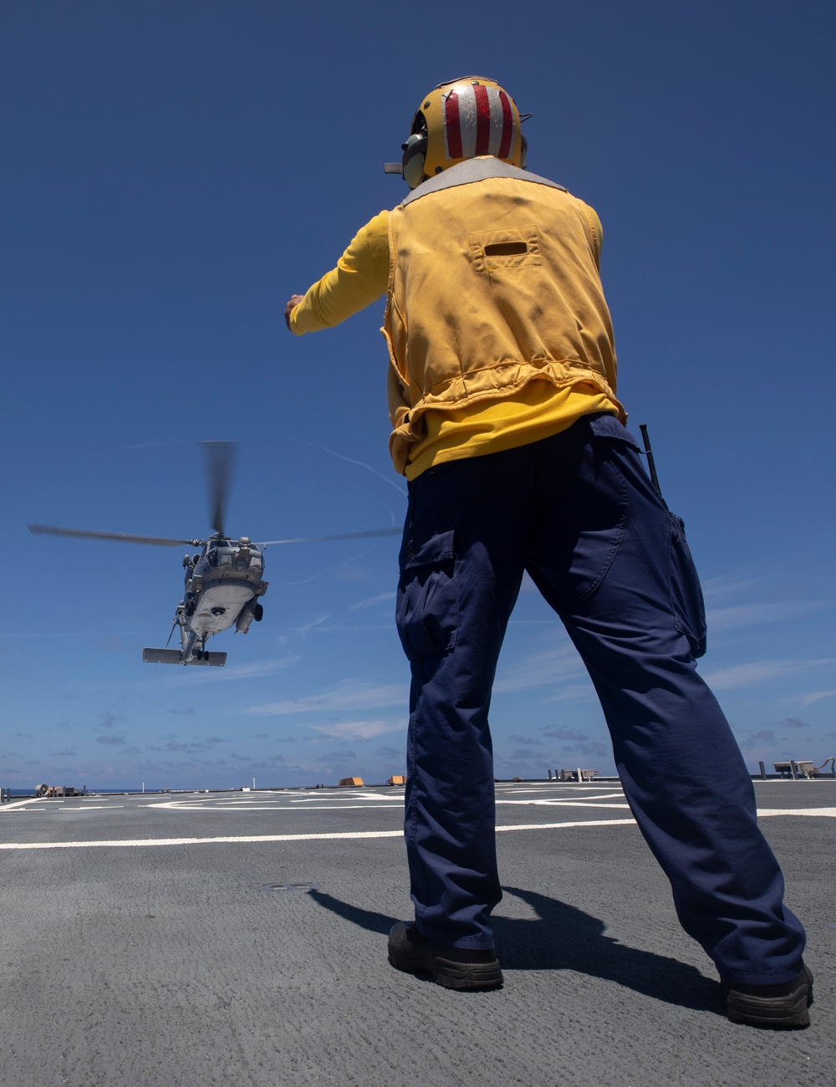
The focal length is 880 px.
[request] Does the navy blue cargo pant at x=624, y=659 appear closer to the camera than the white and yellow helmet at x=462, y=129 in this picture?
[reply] Yes
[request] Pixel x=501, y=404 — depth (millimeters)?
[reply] 1620 millimeters
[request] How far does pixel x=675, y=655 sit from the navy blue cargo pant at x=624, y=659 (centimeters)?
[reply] 8.5 centimeters
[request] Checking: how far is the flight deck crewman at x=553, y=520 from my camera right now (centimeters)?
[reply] 165.5 centimeters
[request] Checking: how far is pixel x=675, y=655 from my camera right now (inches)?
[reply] 59.4 inches
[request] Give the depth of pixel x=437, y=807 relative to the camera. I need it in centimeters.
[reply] 154.6 centimeters
